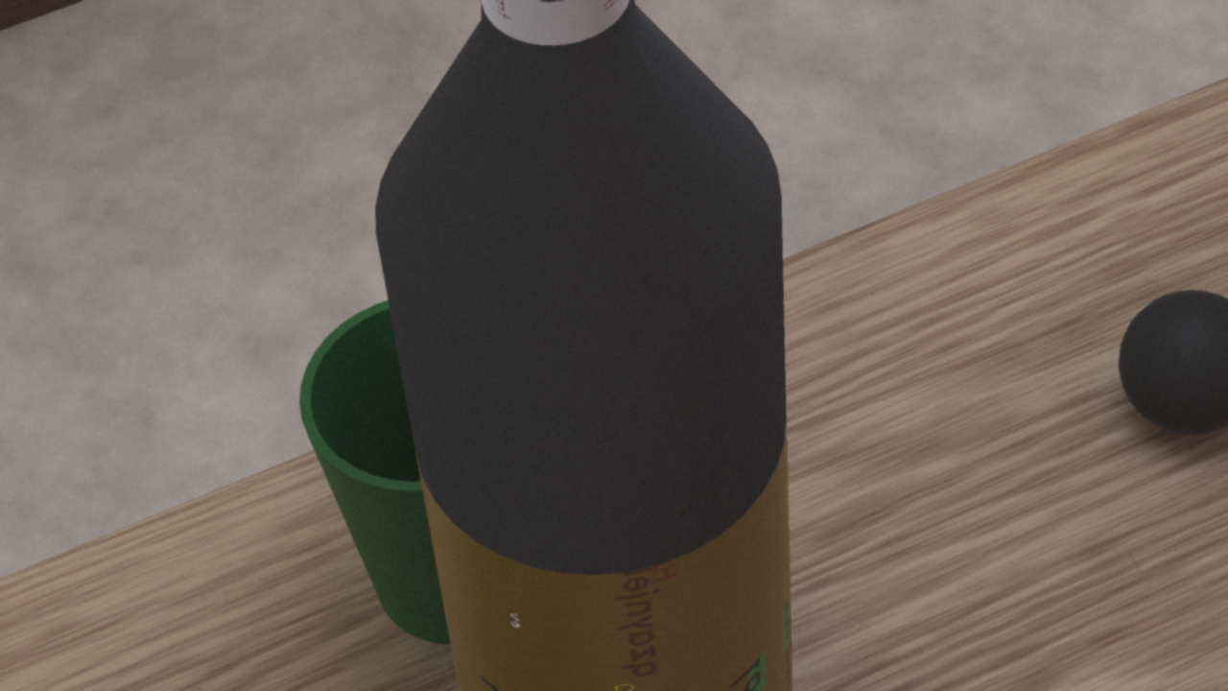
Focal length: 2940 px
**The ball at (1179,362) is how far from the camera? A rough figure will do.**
Approximately 85 cm.

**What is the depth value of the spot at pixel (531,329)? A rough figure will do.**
About 61 cm.

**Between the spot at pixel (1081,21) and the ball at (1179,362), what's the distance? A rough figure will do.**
approx 147 cm

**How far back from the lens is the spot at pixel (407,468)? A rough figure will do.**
Roughly 85 cm.

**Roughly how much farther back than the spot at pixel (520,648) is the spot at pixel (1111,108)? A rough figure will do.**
by 152 cm

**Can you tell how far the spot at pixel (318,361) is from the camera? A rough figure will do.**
Somewhere near 80 cm.

